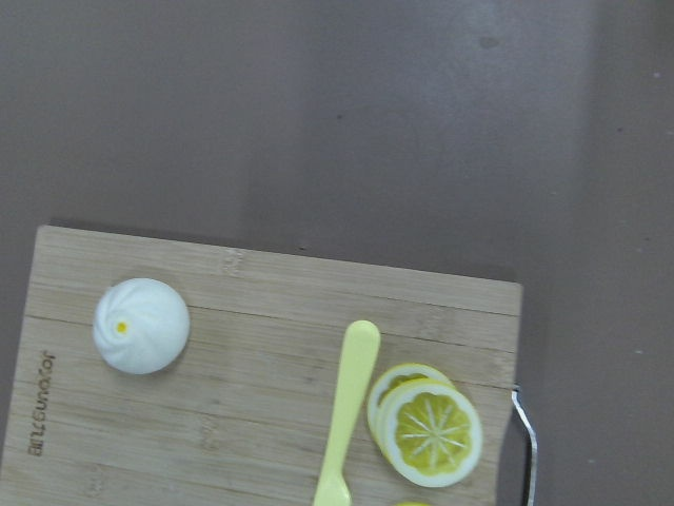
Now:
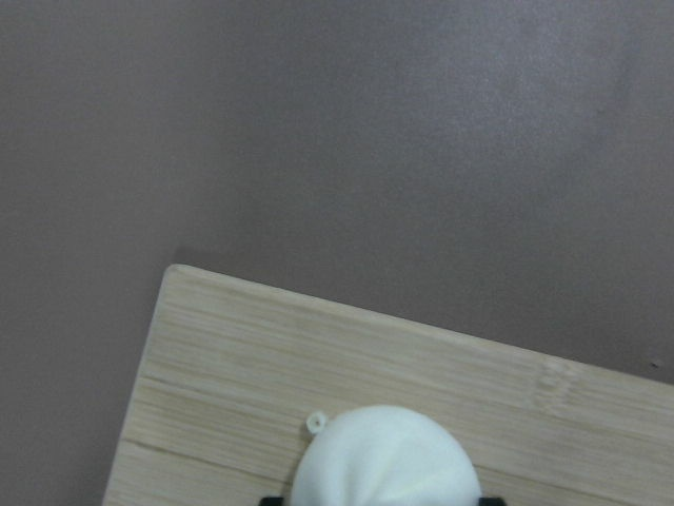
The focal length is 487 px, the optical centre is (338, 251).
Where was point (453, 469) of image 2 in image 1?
[159, 299]
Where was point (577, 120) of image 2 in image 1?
[252, 120]
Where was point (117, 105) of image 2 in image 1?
[14, 147]
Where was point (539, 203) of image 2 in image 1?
[235, 168]
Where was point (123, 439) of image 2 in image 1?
[25, 315]
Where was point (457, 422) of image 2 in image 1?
[184, 286]
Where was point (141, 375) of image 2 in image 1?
[31, 282]
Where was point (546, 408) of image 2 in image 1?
[227, 273]
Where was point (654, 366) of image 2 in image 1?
[301, 248]
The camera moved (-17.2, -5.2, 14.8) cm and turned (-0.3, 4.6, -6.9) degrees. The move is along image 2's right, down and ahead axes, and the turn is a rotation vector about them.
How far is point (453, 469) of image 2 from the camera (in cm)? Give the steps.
Match in image 1: (159, 299)
Lens distortion: small
Without the rotation = (159, 299) rotated by (0.3, -4.6, 6.9) degrees = (109, 273)
Disparity in x = 109 - 453 = -344 px
Pixels from centre = 109 - 338 = -229 px
Depth = (focal length × move right - pixels from centre × move ahead) / disparity = (487 × (-17.2) - (-229) × 14.8) / (-344) = (-8376.4 - (-3389.2)) / (-344) = -4987.2 / (-344) = 14.5 cm
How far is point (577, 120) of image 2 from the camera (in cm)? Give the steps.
Match in image 1: (252, 120)
Lens distortion: small
Without the rotation = (252, 120) rotated by (0.3, -4.6, 6.9) degrees = (228, 103)
Disparity in x = 228 - 577 = -349 px
Pixels from centre = 228 - 338 = -110 px
Depth = (focal length × move right - pixels from centre × move ahead) / disparity = (487 × (-17.2) - (-110) × 14.8) / (-349) = (-8376.4 - (-1628)) / (-349) = -6748.4 / (-349) = 19.3 cm
